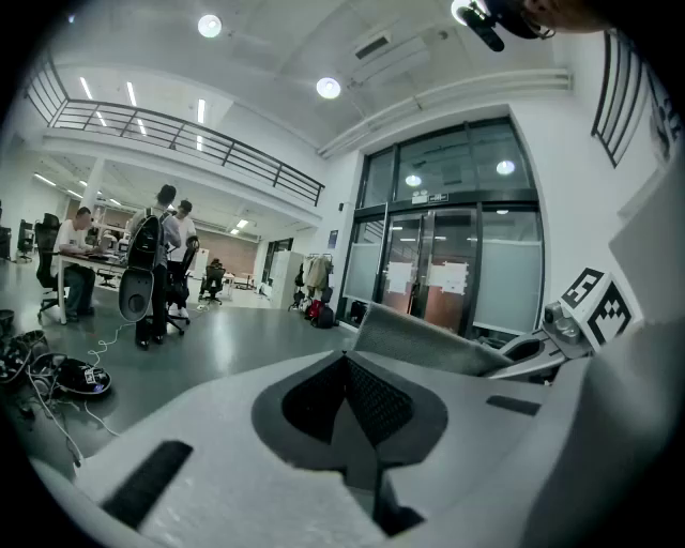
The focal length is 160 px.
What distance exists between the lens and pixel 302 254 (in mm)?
4743

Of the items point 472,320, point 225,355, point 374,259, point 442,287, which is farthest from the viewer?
point 374,259

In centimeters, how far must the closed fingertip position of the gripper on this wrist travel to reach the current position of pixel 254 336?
252.3

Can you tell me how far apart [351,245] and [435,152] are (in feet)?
9.356

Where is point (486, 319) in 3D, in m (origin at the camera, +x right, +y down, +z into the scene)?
(2.007, 0.655, 1.759)

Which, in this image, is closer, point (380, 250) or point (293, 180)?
point (380, 250)

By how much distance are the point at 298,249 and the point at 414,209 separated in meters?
3.792

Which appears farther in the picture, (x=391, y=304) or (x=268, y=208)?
(x=268, y=208)

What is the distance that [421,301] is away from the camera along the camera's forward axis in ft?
8.187

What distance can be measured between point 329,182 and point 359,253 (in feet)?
8.341

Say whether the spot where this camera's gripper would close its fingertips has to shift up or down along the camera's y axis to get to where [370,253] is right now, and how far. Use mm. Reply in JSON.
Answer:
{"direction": "up", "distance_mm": 479}

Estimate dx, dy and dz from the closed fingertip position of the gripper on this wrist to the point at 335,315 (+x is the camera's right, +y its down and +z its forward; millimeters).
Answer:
(-173, 963, 3649)

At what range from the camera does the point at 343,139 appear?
12.387 ft

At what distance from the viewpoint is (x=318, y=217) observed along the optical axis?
441.2 cm

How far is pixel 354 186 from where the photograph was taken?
3.805 m

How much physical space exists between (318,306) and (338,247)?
1.407 metres

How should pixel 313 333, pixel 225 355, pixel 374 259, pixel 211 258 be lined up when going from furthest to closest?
pixel 211 258 > pixel 374 259 > pixel 313 333 > pixel 225 355

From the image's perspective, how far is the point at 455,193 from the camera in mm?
2210

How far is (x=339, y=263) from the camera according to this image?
371.4cm

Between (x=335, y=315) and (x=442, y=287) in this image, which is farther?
(x=335, y=315)

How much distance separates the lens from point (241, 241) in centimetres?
760.7

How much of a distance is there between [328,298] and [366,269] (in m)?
1.037

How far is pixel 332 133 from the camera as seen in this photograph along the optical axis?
3.899 meters

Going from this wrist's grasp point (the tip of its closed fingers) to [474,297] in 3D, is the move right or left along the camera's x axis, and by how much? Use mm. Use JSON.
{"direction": "right", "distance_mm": 1866}

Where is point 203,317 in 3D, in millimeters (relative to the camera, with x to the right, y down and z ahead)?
(-2344, 759, 2182)

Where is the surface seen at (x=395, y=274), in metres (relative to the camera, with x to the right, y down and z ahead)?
(0.993, 0.035, 2.933)

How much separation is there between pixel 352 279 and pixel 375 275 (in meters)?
0.632
